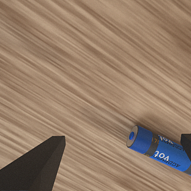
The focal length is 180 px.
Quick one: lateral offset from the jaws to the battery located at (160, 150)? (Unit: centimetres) 3.3 cm right, approximately.
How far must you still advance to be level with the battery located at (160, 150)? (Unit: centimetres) I'd say 2.2 cm.
